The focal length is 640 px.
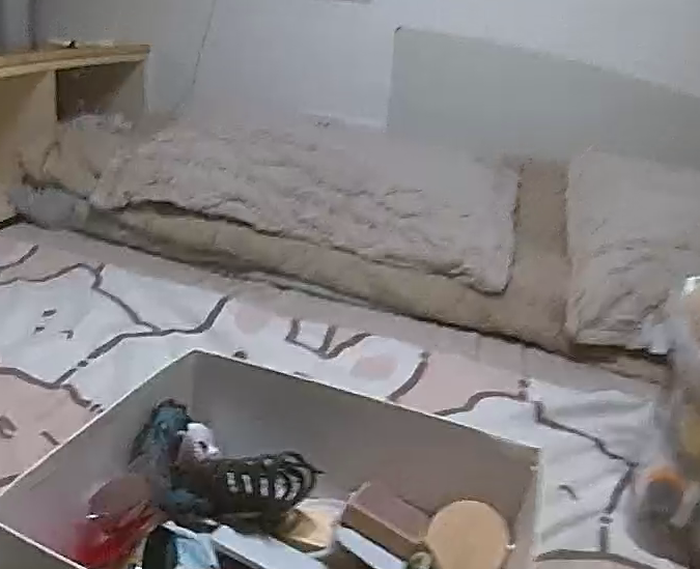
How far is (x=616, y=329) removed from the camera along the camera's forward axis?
884 mm

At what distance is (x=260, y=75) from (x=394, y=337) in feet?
2.53

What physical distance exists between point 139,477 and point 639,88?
3.895ft

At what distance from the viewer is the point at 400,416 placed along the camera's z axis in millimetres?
501

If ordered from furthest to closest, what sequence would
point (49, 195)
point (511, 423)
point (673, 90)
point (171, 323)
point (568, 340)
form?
point (673, 90), point (49, 195), point (568, 340), point (171, 323), point (511, 423)

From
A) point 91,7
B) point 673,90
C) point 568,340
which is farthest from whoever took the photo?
point 91,7

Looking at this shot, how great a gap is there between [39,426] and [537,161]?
3.330ft

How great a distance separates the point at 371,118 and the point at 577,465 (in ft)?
2.97

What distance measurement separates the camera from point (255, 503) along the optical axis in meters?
0.45

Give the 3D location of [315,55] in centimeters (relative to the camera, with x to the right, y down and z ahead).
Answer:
(-5.5, -49.6, 132.5)

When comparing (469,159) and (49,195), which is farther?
(469,159)

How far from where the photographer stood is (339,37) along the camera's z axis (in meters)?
1.30

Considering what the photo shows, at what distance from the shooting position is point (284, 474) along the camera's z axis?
1.479 ft

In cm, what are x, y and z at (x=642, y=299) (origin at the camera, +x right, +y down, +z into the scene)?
(43.8, 0.5, 88.6)

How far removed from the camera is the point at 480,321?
0.93 m

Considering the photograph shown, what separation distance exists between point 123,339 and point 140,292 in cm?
12.9

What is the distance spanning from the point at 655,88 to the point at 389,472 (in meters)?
1.04

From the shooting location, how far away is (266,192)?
99.8 cm

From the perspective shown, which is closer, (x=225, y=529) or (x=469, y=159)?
(x=225, y=529)

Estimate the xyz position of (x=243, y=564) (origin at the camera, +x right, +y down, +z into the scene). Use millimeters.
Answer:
(-72, 200, 423)

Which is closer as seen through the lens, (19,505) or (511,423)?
(19,505)

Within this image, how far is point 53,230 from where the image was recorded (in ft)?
3.40

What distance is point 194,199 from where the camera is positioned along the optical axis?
98.3 cm
